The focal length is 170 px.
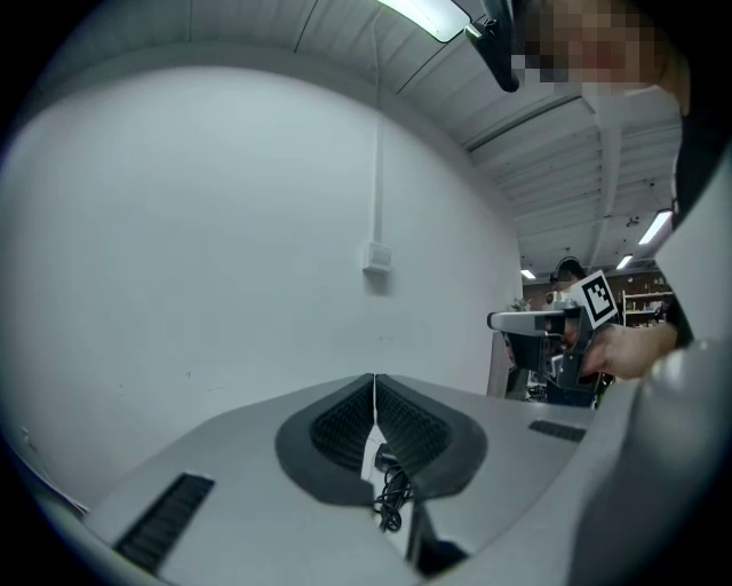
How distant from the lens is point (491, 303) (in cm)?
103.7

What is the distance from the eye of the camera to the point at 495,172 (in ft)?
4.279

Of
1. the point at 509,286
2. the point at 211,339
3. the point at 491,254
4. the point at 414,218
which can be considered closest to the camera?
the point at 211,339

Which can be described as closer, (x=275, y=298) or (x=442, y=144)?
(x=275, y=298)

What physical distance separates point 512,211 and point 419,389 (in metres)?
2.865

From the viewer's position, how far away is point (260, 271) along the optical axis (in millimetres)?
400

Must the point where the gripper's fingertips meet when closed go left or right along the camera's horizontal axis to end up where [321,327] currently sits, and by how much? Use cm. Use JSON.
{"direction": "left", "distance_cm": 13.8}

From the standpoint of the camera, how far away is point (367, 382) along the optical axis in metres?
0.101

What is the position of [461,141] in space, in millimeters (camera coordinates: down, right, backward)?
(-1276, 793, -1073)

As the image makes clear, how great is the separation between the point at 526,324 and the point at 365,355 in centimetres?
45.3

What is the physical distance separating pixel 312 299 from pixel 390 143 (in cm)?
79.7

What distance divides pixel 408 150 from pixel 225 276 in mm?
965

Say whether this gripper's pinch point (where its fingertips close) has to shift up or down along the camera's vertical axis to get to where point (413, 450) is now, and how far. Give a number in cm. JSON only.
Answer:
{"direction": "down", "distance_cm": 2.6}

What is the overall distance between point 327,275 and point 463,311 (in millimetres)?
731

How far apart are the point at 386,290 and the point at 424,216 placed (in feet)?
1.361

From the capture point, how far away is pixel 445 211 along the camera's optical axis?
823 millimetres

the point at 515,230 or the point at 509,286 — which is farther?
the point at 515,230

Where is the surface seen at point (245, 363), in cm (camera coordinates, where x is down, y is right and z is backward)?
(18.1, -30.9, -36.4)

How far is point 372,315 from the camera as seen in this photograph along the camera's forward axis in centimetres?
56.1

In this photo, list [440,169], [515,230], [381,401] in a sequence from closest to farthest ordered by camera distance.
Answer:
1. [381,401]
2. [440,169]
3. [515,230]

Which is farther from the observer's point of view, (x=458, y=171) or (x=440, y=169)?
(x=458, y=171)

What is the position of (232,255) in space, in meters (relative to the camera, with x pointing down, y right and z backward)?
(-0.091, -0.339, -0.365)

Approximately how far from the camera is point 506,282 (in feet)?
4.046

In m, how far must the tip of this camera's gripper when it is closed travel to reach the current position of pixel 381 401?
0.020

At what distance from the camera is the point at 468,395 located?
0.071 metres

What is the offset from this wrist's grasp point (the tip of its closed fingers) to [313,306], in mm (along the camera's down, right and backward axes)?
(-14, -158, -358)

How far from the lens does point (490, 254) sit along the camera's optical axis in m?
1.083
